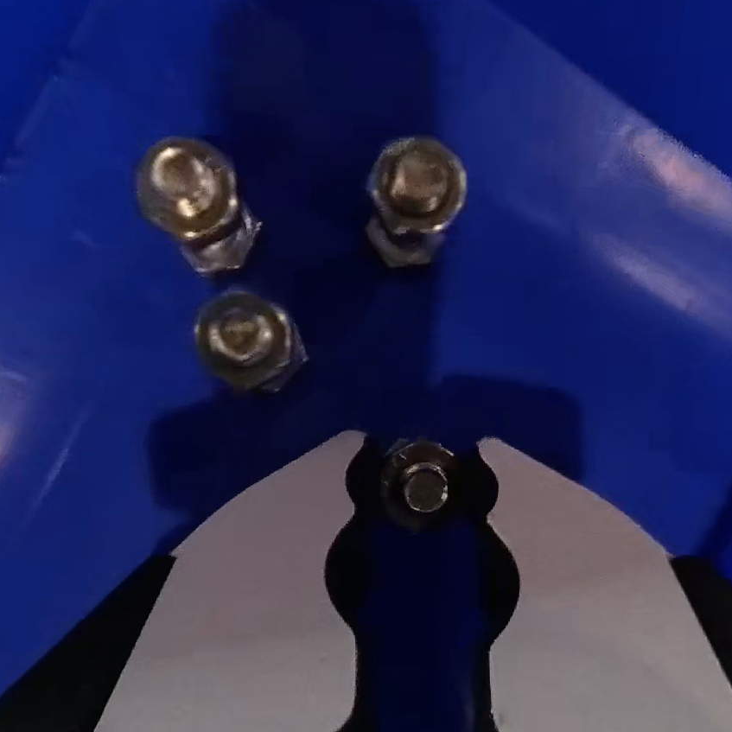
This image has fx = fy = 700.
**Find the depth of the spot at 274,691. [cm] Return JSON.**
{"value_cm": 7.0}

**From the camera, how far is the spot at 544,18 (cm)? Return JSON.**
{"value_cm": 16.0}

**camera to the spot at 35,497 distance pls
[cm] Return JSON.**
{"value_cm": 15.8}

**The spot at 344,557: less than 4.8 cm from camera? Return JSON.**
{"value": false}

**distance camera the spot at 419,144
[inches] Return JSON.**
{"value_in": 5.1}

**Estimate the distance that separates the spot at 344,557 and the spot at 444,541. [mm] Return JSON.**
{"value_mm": 69}

